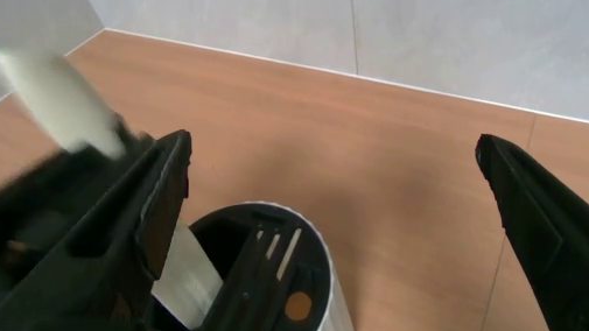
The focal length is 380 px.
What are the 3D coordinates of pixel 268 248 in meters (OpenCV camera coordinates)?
(-0.020, 0.065, 0.297)

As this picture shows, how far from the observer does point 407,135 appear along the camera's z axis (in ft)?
2.015

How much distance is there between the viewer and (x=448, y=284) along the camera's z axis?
45.4cm

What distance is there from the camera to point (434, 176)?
22.14 inches

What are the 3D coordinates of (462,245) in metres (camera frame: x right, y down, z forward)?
(0.218, 0.103, 0.484)

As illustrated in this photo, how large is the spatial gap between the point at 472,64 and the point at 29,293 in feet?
1.989

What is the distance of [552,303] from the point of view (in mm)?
87

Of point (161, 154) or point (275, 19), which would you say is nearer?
point (161, 154)

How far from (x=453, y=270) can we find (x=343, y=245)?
14.2cm

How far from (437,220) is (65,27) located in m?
1.006

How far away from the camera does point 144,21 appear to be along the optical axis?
93.6 cm

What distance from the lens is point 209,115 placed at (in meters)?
0.782

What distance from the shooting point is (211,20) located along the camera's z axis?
79.9 centimetres

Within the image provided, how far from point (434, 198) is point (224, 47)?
1.839ft

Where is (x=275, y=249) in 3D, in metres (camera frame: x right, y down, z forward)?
(-0.014, 0.065, 0.296)

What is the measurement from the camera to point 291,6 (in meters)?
0.660

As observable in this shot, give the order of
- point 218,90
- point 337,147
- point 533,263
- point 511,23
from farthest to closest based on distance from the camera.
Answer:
1. point 218,90
2. point 337,147
3. point 511,23
4. point 533,263

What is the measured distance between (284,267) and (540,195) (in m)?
0.217

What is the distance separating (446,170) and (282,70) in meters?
0.400

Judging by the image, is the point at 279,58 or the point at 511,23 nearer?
the point at 511,23

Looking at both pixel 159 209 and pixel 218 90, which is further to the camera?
pixel 218 90

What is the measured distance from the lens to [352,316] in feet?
1.497

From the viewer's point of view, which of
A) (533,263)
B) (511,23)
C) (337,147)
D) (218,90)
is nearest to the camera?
(533,263)
